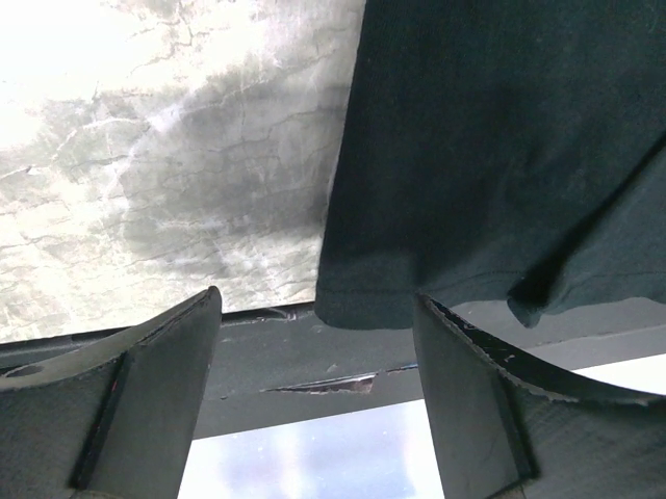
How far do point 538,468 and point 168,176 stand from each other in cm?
11.6

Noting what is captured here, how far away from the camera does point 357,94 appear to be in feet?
0.358

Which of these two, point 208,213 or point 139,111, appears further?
point 208,213

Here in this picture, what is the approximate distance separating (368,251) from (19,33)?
11.5 cm

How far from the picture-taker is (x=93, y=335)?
0.173m

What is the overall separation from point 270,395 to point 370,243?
130mm

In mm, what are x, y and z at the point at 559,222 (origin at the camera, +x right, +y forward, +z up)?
(86, 153, 11)

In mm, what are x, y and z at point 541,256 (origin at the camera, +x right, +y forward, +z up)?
(86, 165, -2)

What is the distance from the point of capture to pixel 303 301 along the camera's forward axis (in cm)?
18.2

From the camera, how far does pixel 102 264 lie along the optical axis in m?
0.144

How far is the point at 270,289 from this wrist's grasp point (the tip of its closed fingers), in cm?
2.9

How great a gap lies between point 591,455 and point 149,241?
0.441 feet

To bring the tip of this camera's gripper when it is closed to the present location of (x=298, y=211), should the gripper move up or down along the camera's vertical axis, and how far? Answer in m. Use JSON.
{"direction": "up", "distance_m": 0.032}

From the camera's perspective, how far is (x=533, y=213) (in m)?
0.150

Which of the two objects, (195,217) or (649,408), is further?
(195,217)

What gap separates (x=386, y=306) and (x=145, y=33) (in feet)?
0.421

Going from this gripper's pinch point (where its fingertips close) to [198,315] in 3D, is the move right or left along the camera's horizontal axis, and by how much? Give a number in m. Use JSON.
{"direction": "left", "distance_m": 0.035}

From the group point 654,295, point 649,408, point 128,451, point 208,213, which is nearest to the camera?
point 649,408

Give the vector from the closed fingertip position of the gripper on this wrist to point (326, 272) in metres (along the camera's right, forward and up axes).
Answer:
(0.004, 0.010, 0.010)

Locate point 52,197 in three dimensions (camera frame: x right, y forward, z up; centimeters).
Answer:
(-8.4, 12.1, 1.7)

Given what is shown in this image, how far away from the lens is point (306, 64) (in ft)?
0.345

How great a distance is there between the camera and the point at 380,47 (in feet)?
0.331

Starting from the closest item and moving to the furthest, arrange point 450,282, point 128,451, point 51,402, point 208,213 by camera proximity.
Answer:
point 51,402 → point 128,451 → point 208,213 → point 450,282

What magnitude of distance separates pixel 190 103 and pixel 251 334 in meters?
0.114

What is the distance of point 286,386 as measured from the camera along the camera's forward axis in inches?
8.97

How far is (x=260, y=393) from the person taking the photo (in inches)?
9.06

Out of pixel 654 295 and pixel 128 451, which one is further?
pixel 654 295
